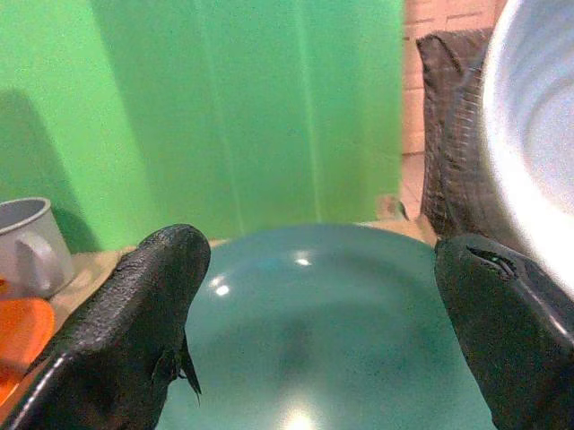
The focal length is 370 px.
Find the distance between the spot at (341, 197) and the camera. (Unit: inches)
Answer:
Roughly 15.5 in from the viewpoint.
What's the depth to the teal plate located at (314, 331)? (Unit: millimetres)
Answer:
I'd estimate 252 mm.
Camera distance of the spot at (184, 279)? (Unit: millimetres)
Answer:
It's about 84 mm away.
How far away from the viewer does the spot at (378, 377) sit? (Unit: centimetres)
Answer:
The spot at (378, 377) sits about 21.3 cm away.
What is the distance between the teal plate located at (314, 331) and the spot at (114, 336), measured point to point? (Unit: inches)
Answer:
I'd say 8.2 in.
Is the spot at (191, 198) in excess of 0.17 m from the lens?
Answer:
yes
